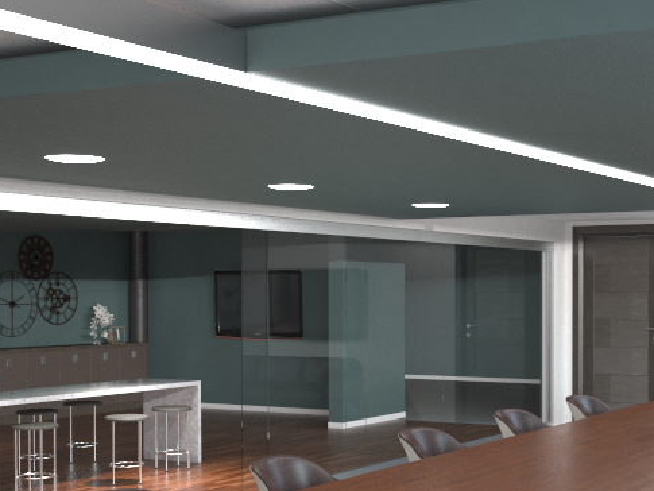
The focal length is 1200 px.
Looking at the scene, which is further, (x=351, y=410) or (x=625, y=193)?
(x=351, y=410)

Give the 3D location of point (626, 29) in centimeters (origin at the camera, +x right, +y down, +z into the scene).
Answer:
(66, -48, 263)

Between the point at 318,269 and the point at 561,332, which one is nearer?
the point at 318,269

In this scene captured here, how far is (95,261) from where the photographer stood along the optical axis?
49.7 ft

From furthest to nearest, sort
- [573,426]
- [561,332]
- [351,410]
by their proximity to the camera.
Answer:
[561,332] → [351,410] → [573,426]

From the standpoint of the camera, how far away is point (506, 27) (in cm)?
279

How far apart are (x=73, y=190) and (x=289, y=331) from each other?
2.28m

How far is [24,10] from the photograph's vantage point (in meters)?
2.59

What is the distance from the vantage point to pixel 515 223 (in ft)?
37.6

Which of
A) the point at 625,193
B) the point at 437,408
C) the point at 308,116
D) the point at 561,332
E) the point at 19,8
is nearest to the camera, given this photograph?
the point at 19,8

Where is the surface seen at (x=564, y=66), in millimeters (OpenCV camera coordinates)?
(607, -457, 3046)

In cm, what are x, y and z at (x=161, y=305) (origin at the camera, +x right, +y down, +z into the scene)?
(-210, 77, 1553)

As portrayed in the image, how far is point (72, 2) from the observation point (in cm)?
271

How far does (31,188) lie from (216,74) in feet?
11.6

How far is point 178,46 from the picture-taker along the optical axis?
2.99m

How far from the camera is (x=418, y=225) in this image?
9861 millimetres

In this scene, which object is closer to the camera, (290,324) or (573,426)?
(573,426)

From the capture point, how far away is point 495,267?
37.0ft

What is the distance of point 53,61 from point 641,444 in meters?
3.47

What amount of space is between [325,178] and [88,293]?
9.39m

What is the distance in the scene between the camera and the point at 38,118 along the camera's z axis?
4109 millimetres

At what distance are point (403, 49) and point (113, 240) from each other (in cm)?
1281

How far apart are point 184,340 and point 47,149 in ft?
34.3
